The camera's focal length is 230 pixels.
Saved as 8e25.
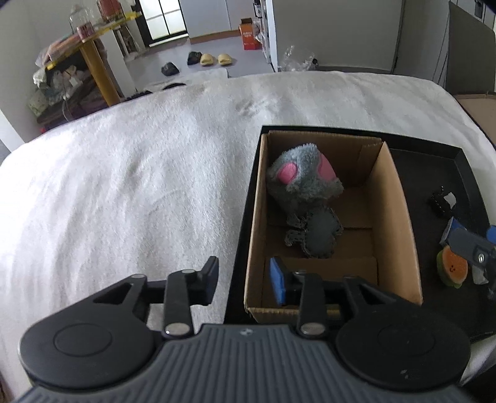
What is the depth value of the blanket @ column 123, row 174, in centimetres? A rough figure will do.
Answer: 39 cm.
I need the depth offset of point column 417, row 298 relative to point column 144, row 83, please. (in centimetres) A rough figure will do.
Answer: -143 cm.
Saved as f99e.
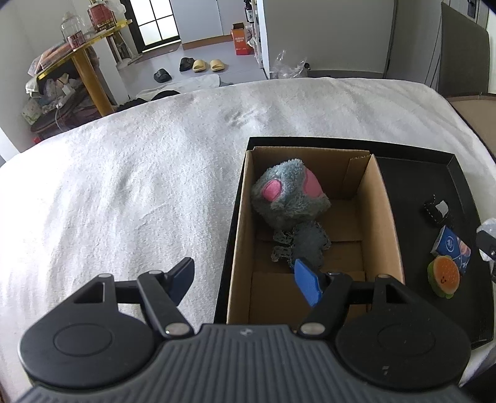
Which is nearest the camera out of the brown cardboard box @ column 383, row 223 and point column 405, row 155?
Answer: The brown cardboard box @ column 383, row 223.
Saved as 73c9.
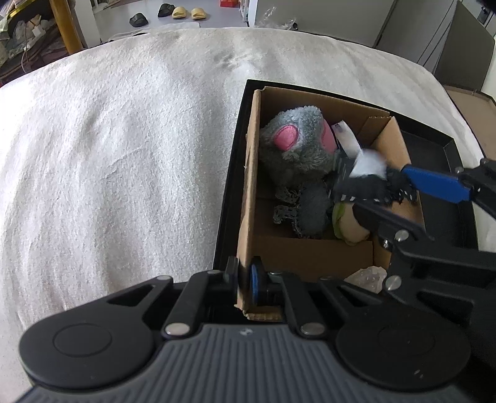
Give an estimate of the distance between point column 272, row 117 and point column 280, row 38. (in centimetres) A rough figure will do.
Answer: 34 cm.
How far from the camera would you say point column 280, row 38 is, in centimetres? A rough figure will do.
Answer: 40 cm.
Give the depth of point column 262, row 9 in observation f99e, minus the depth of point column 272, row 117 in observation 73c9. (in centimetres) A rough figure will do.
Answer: 74 cm.
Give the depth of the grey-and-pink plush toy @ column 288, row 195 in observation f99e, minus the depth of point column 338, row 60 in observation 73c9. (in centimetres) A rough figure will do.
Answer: -17 cm.
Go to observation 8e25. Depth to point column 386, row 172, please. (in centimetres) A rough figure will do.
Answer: 22 cm.
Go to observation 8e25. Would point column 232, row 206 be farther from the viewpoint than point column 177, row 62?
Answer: No.
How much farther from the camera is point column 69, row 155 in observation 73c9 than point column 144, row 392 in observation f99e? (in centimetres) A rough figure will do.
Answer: 23 cm.
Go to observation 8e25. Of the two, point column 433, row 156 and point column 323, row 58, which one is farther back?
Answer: Point column 323, row 58.
